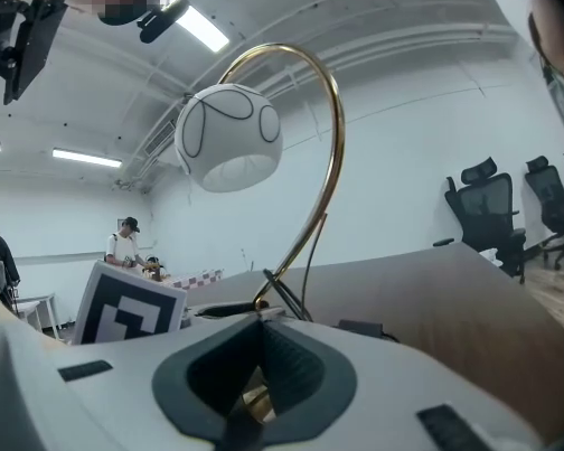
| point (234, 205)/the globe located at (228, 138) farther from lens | point (234, 205) |
